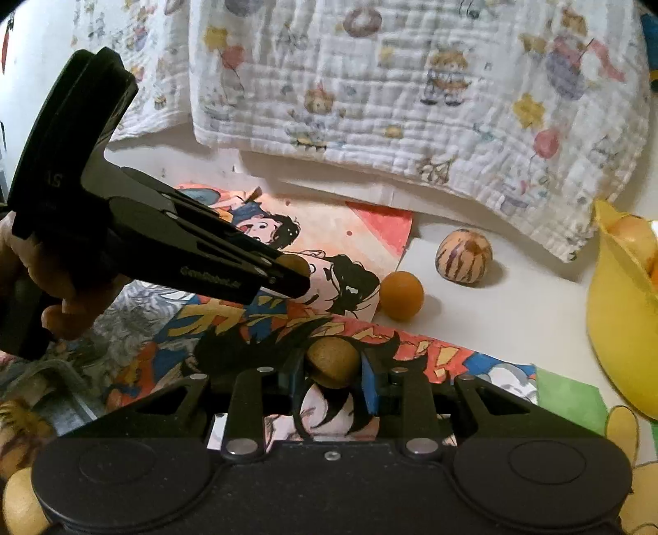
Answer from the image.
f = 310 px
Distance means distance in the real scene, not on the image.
### Distance between the spot at <264, 152> and the spot at <149, 234> please
Reply in plain English.
Roughly 22.3 centimeters.

### Straight-line distance, the spot at <376, 456> to the spot at <254, 420>? Reply in plain English.
Estimated: 3.0 centimeters.

### camera to the spot at <149, 234> distance pls
Reply in plain English.
Its depth is about 10.4 centimeters.

### In terms of depth, which comes first from the camera: the spot at <166, 283> or the spot at <264, 152>? Reply in plain English.
That would be the spot at <166, 283>.

### Quick sanity check: the spot at <406, 130> more than 12 centimeters out from the camera? Yes or no?
yes

